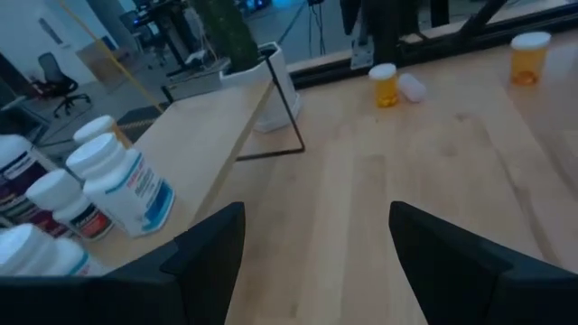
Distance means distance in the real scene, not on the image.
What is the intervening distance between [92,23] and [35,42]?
3.097 feet

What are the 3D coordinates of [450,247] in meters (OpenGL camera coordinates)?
(0.039, -0.020, -0.071)

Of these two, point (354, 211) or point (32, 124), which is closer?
point (354, 211)

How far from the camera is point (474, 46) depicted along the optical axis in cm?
58.8

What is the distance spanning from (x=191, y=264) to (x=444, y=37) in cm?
72.3

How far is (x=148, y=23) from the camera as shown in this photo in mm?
4059

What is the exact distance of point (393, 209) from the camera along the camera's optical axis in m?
0.104

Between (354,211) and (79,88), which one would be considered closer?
(354,211)

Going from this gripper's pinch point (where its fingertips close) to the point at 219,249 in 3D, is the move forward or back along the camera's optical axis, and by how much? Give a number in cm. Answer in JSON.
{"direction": "back", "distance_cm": 3.1}

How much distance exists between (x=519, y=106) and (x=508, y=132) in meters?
0.065

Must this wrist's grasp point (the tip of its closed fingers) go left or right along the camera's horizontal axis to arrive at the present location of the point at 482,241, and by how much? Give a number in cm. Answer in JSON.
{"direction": "right", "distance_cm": 3.8}

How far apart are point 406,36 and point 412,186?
461 mm

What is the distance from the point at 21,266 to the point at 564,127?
54.7 centimetres

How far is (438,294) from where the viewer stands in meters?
0.077

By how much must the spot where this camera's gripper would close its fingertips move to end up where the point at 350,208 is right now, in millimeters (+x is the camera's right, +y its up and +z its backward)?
(70, -39, -287)

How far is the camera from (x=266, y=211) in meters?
0.446

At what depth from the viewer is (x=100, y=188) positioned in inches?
8.61

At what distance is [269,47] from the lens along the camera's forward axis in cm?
59.6

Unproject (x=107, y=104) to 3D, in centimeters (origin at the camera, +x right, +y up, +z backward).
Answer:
(-272.0, 90.3, -429.6)

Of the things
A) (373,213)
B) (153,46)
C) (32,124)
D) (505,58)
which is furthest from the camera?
(153,46)

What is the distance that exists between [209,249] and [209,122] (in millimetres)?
349

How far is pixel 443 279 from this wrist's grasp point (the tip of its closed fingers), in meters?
0.047

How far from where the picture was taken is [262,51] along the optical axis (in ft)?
1.977

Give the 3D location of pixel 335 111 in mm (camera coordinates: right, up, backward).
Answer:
(90, 110, -602)

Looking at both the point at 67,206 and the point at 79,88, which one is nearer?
the point at 67,206

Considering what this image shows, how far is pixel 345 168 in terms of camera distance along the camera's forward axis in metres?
0.459

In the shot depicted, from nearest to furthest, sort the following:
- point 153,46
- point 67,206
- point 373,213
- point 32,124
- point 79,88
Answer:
point 67,206 → point 373,213 → point 32,124 → point 153,46 → point 79,88
